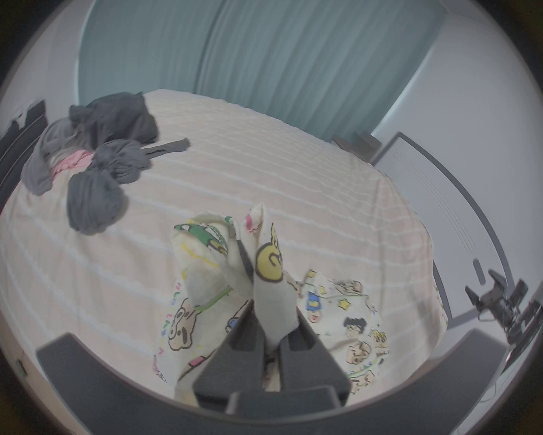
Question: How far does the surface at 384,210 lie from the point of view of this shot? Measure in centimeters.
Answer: Close to 62.8 cm.

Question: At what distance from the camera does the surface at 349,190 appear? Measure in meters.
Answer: I'd estimate 0.629 m.

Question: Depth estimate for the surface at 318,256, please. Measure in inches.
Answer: It's about 12.7 in away.

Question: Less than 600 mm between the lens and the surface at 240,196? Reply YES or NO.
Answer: YES.

